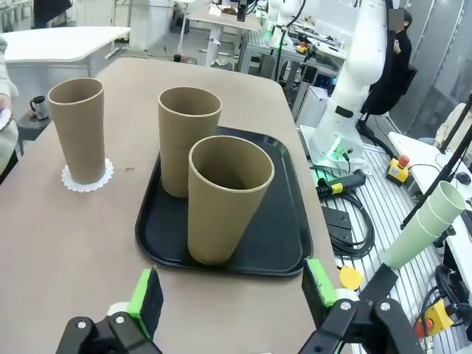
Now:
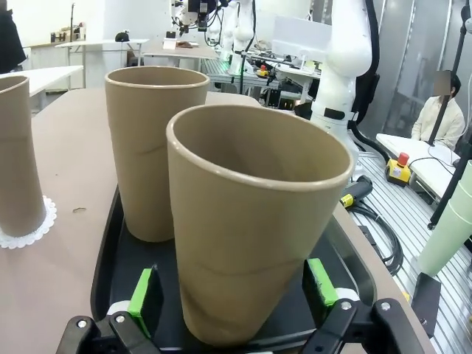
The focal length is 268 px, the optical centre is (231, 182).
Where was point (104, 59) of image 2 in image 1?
[150, 13]
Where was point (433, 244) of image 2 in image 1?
[397, 243]
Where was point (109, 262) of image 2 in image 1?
[148, 206]
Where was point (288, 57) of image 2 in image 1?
[329, 37]
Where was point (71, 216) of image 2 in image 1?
[124, 173]
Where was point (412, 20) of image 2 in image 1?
[459, 22]
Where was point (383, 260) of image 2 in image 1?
[353, 244]
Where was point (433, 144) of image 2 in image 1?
[444, 152]
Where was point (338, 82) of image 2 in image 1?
[352, 84]
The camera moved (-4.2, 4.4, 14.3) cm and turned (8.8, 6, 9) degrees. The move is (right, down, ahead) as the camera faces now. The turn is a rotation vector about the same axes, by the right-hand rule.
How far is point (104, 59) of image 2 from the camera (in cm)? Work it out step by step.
In image 1: (150, 13)
Lens distortion: too large to triangulate
Depth ~ 325.8 cm
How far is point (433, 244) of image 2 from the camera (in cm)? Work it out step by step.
In image 1: (397, 243)
Lens distortion: too large to triangulate
Depth ~ 42.5 cm
